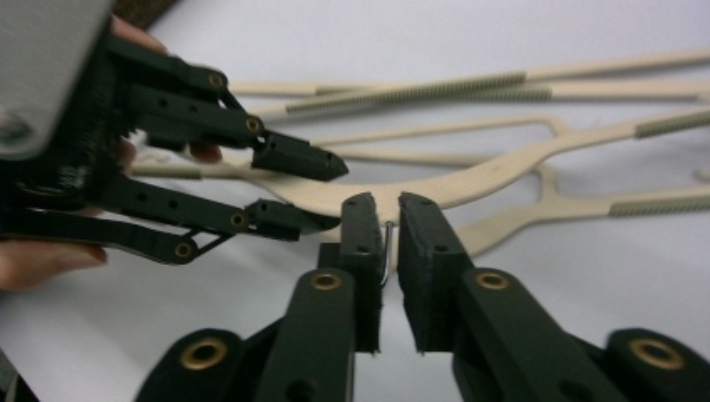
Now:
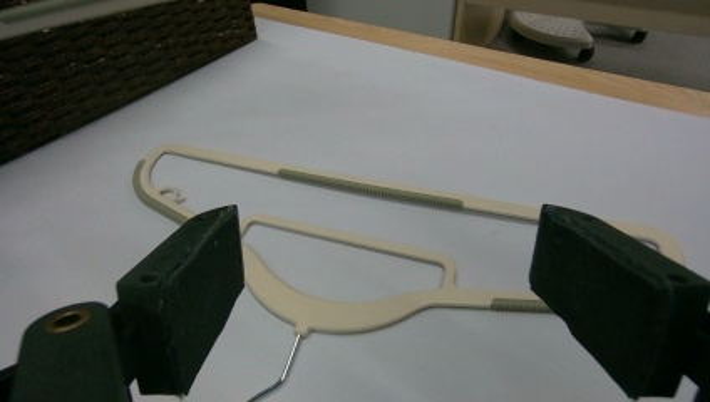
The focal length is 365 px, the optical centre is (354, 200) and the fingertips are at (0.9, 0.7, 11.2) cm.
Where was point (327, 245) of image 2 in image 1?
[392, 169]
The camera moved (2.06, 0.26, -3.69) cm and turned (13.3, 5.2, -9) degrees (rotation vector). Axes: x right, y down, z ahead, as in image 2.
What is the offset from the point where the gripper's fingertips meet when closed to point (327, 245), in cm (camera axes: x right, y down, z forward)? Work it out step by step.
Match in image 1: (392, 169)
Lens distortion: small
Corrected for the turn = (392, 169) rotated by (-13.3, -5.2, 9) degrees = (357, 258)
Disparity in x = 357 - 327 = 30 px
Pixels from centre = 357 - 354 = 3 px
Depth = (focal length * move right - pixels from centre * move ahead) / disparity = (365 * 2.06 - 3 * (-3.69)) / 30 = (751.9 - (-11.07)) / 30 = 762.97 / 30 = 25.4 cm
Right of the camera = (x - centre x) * depth / focal length = (327 - 354) * 25.4 / 365 = -1.9 cm
Down from the camera = (y - centre y) * depth / focal length = (245 - 200) * 25.4 / 365 = 3.1 cm
Offset = (right, down, depth) - fingertips = (-1.9, 3.1, 25.4) - (0.9, 0.7, 11.2) = (-2.8, 2.4, 14.2) cm
If I closed now, would that point be between the fingertips? no
